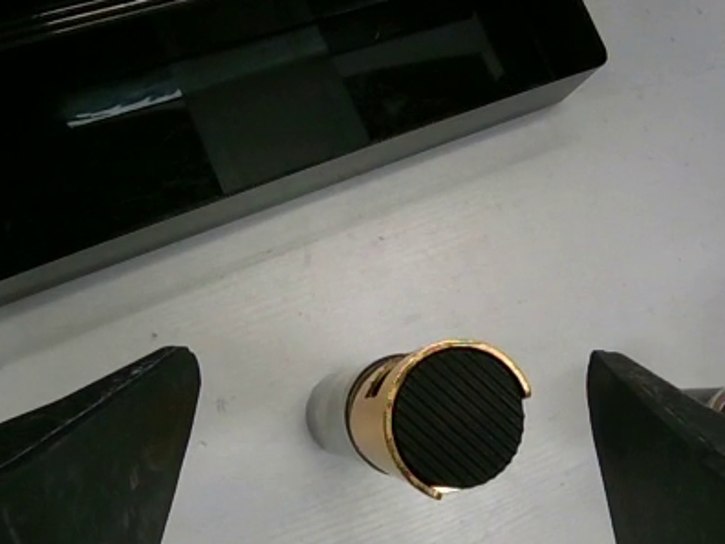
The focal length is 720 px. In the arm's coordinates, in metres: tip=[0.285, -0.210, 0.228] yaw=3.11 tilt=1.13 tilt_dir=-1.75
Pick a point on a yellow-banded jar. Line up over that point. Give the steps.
Yellow-banded jar: at (438, 422)
Where the gripper would land: (277, 412)
Error right in the image ≈ 0.024 m
Error up in the image ≈ -0.010 m
Image right, in the arm's axes = (cos(yaw), sin(yaw)) = (cos(3.11), sin(3.11)) = (-1.000, 0.032)
Image up, in the arm's axes = (-sin(yaw), cos(yaw)) = (-0.032, -1.000)
Move = error right × image right + error up × image up = 0.024 × (-1.000, 0.032) + (-0.010) × (-0.032, -1.000) = (-0.024, 0.011) m
Goal = tip + move = (0.285, -0.210) + (-0.024, 0.011) = (0.261, -0.199) m
Length of the move = √((-0.024)² + 0.011²) = 0.026 m
Lined up to begin with (within 0.02 m)? 0.026 ≥ 0.02, so no
